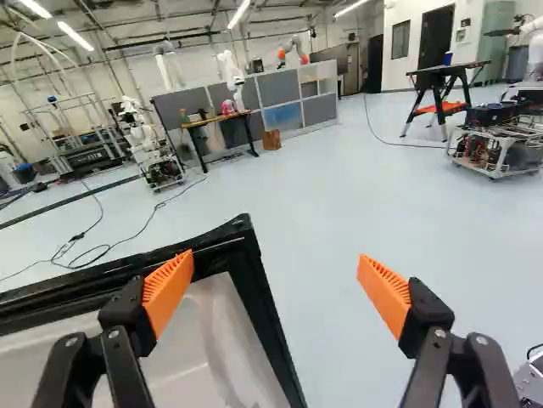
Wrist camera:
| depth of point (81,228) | 2.35 m. |
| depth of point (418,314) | 0.11 m. |
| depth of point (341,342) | 0.80 m. |
